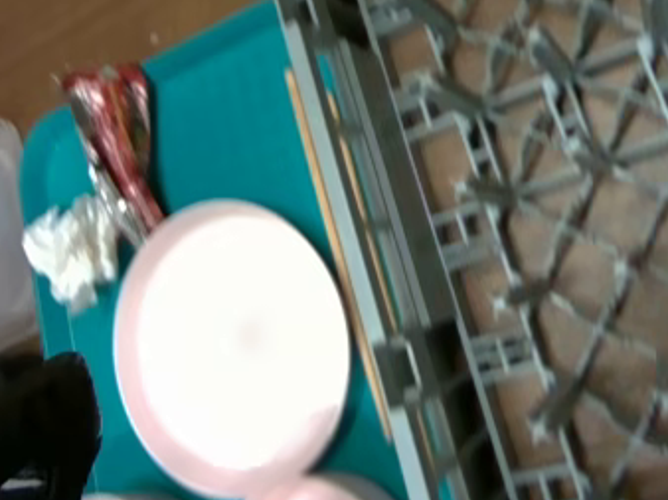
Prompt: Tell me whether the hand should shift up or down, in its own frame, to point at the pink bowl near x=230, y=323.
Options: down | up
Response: down

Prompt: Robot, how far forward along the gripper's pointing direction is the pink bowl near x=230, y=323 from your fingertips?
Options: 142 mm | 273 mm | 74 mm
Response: 273 mm

